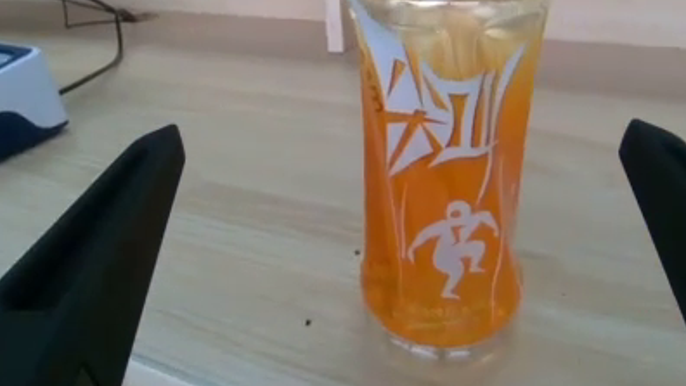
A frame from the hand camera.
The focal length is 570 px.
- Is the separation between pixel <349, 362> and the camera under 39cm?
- yes
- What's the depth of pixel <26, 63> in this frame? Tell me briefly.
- Close to 43.0cm.
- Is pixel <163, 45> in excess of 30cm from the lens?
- yes
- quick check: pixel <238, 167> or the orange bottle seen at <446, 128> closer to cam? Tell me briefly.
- The orange bottle seen at <446, 128>, I think.
